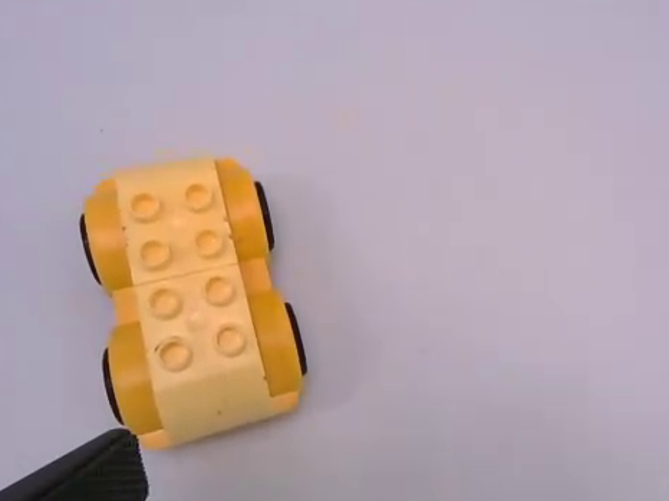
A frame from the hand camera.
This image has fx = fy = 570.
Query: What depth does the camera see the yellow four-wheeled toy car at, in cm?
Result: 17.1 centimeters or so.
Query: How wide is the yellow four-wheeled toy car where the fingers would close on it, in cm?
Result: It measures about 5.1 centimeters.
Query: What's the real length of the yellow four-wheeled toy car, longest dimension, in cm?
Result: I'd guess 8.9 centimeters.
